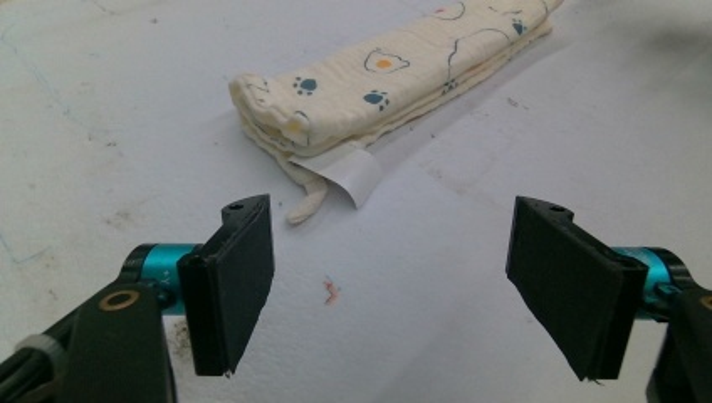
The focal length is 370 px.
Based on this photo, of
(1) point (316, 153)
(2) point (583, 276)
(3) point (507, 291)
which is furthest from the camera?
(1) point (316, 153)

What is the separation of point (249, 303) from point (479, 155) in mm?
177

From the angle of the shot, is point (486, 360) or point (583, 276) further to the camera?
point (486, 360)

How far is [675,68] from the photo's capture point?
307 millimetres

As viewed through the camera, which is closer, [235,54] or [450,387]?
[450,387]

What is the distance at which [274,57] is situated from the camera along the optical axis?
27.0 centimetres

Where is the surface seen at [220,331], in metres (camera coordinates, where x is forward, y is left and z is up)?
(0.071, 0.027, -0.026)

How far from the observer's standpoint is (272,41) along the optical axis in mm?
285

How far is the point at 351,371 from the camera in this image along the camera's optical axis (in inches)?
5.53

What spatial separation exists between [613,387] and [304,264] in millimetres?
136

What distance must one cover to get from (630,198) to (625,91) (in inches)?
4.71

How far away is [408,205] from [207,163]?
112 millimetres

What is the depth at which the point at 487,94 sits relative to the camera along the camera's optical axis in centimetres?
26.0

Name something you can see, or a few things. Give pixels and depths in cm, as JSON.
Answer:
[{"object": "white care label", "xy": [351, 175], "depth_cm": 18.9}]

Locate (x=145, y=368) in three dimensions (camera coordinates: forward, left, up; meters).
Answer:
(0.050, 0.029, -0.023)

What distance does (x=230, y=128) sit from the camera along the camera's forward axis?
0.719 ft

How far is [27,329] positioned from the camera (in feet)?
0.46

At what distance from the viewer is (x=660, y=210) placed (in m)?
0.20
